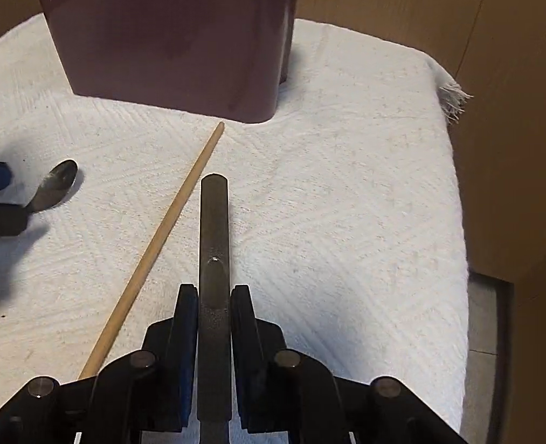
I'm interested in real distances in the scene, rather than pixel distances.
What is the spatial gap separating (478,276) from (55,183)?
920mm

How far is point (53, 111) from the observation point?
21.7 cm

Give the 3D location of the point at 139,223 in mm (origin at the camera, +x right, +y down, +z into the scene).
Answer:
(-72, 1, 170)

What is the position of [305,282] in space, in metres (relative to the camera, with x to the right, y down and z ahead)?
(0.016, 0.030, 0.162)

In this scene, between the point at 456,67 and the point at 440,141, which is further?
the point at 456,67

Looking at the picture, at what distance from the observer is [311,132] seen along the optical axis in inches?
8.78

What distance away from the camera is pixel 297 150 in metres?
0.21

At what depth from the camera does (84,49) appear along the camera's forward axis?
190 mm

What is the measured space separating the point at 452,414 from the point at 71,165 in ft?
0.84

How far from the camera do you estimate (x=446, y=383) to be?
0.450ft

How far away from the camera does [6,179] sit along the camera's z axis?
156 mm

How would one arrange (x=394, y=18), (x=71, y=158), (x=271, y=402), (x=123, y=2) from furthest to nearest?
(x=394, y=18) > (x=71, y=158) > (x=123, y=2) > (x=271, y=402)

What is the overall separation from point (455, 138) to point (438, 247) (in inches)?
12.59

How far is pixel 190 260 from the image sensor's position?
0.16 metres

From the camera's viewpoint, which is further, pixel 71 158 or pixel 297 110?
pixel 297 110

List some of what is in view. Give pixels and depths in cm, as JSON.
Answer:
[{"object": "fringe", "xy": [454, 96], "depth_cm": 36.0}, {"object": "wooden chopstick", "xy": [157, 242], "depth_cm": 16.4}, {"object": "dark spoon", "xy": [214, 231], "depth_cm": 15.2}, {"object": "maroon utensil holder", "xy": [173, 37], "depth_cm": 17.2}]

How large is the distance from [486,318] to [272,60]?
0.83 metres

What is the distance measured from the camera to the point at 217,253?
0.14 m
